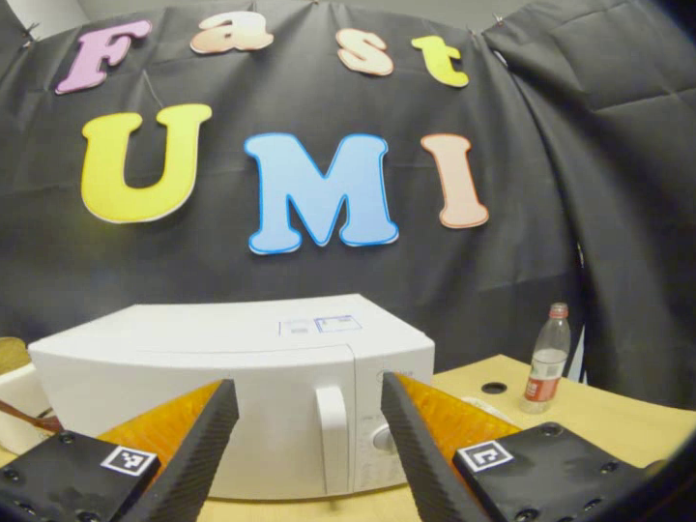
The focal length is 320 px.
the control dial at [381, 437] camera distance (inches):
11
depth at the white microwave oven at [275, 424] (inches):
10
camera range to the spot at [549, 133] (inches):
34
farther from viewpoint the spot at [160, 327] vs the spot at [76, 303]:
spot at [76, 303]
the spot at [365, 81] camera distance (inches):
31
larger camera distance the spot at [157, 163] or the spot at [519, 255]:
spot at [519, 255]
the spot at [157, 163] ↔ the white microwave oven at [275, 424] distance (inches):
26
